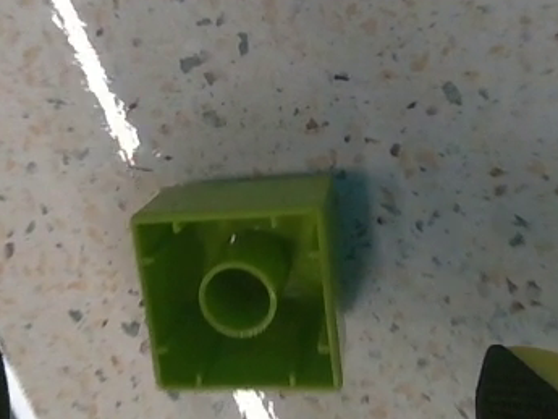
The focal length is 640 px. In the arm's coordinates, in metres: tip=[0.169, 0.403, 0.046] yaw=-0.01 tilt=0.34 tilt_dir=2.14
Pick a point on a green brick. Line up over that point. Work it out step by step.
Green brick: at (235, 254)
Spot straight below the gripper: (257, 332)
Offset right in the picture ≈ -0.004 m
Offset up in the picture ≈ 0.014 m
Picture right, in the arm's axes = (cos(yaw), sin(yaw)) = (cos(-0.01), sin(-0.01)) = (1.000, -0.010)
Picture up, in the arm's axes = (-sin(yaw), cos(yaw)) = (0.010, 1.000)
Move = offset right × picture right + offset up × picture up = -0.004 × (1.000, -0.010) + 0.014 × (0.010, 1.000) = (-0.004, 0.014) m
Goal = tip + move = (0.169, 0.403) + (-0.004, 0.014) = (0.165, 0.417) m
Length of the move = √((-0.004)² + 0.014²) = 0.015 m
Lined up already (within 0.02 m)? 0.015 < 0.02, so yes
